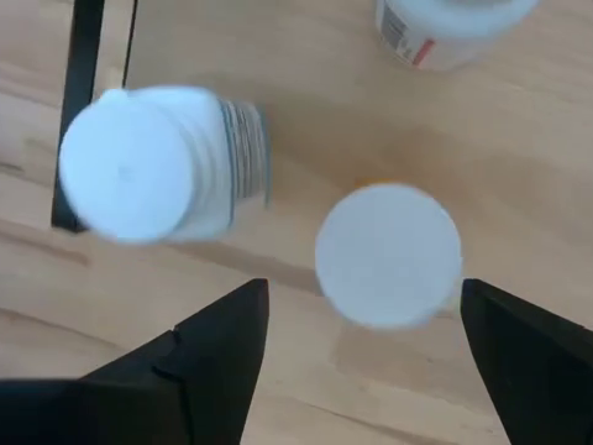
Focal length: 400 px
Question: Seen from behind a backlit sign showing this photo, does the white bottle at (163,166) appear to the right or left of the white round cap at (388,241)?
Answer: right

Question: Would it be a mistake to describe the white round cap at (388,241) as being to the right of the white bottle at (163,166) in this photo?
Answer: no

